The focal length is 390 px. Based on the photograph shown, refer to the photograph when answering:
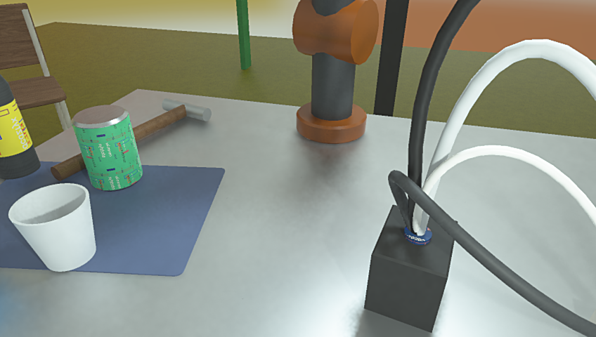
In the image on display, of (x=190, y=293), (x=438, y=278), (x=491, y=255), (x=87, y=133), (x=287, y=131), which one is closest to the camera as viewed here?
(x=491, y=255)

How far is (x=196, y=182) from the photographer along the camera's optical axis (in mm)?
603

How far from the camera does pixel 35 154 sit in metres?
0.628

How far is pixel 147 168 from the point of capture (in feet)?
2.089

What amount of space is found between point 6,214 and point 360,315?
1.602ft

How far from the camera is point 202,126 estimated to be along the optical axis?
0.775 meters

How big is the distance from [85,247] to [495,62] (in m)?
0.453

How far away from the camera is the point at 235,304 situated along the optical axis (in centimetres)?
41.1

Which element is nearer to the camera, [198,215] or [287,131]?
[198,215]

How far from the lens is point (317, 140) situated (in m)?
0.711

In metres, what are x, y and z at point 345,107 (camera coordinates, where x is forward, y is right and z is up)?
(0.709, 0.086, 0.110)

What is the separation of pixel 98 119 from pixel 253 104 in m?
0.381

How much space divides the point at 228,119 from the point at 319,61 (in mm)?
239

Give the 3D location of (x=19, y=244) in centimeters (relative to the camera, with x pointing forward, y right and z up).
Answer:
(48.4, -34.4, -9.4)

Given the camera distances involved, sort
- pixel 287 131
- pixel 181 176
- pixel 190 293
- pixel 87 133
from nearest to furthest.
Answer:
pixel 190 293 → pixel 87 133 → pixel 181 176 → pixel 287 131

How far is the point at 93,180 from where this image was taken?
1.880ft

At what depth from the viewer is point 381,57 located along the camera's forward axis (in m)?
2.529

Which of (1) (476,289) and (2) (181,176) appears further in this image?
(2) (181,176)

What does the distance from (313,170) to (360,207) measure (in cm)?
11.6

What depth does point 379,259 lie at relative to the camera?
363 millimetres

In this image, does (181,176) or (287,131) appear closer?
(181,176)

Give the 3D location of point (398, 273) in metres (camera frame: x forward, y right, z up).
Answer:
(0.361, 0.093, -0.097)
